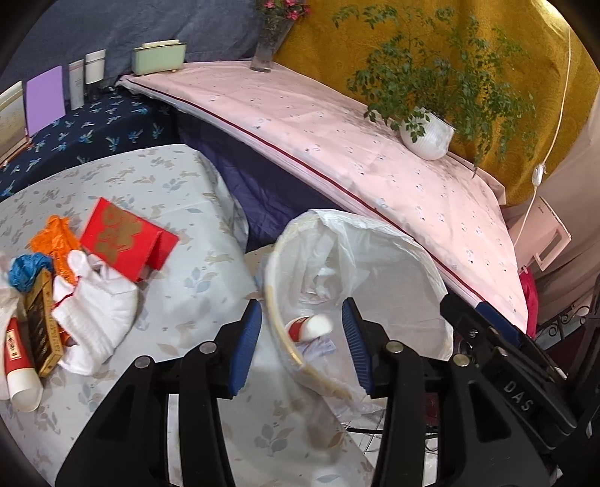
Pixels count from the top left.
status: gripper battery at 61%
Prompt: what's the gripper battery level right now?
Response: 61%

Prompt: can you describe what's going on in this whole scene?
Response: a black gripper with blue-padded fingers is over a bin lined with a white bag, next to a cloth-covered surface holding a small pile of items like a red folded card, white fabric and paper cups. behind it is a pink cloth-covered surface with a leafy plant in a white pot, with grey and mustard fabric hanging at the back.

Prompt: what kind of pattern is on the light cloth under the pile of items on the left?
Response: it has a scattered leafy print in grey and tan tones.

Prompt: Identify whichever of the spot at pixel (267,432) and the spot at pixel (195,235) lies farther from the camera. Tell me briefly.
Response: The spot at pixel (195,235) is more distant.

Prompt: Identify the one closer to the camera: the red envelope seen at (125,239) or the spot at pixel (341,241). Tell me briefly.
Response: The red envelope seen at (125,239).

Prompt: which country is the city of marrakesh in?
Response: morocco

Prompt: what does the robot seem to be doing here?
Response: it looks like it's clearing the clutter off the table and putting it into the lined bin.

